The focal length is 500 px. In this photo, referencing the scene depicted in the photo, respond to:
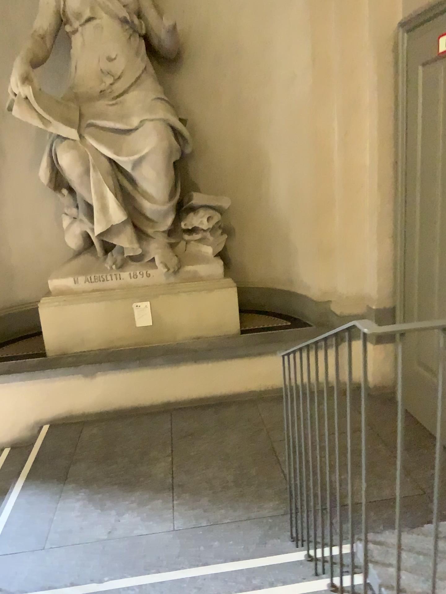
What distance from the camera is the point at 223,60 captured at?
455 centimetres

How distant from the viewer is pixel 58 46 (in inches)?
158

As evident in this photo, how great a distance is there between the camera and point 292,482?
92.4 inches

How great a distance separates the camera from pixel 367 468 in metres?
3.12

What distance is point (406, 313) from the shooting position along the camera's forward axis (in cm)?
352

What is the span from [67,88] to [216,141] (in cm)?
148

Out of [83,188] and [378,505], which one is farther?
[83,188]

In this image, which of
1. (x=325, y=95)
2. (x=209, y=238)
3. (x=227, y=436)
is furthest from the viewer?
(x=209, y=238)

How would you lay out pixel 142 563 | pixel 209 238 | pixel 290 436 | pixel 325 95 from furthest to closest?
pixel 209 238
pixel 325 95
pixel 142 563
pixel 290 436

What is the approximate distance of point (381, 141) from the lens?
12.0ft

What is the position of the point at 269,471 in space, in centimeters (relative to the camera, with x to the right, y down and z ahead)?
(29, 112, 316)

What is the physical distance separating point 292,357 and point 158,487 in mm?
1541

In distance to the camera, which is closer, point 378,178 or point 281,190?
point 378,178

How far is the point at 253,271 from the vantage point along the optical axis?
500 centimetres

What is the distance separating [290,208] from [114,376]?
208 centimetres

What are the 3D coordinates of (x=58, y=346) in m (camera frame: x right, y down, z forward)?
(-1.37, 0.42, 4.10)

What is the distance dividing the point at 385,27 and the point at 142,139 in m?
1.91

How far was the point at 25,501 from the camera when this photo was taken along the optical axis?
3.03 metres

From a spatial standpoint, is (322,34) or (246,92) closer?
(322,34)

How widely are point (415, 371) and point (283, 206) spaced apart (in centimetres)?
185

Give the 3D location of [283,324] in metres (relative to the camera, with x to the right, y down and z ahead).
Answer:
(0.55, 0.27, 4.55)

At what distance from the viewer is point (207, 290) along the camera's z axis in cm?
413

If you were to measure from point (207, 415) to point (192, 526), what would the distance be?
127 cm
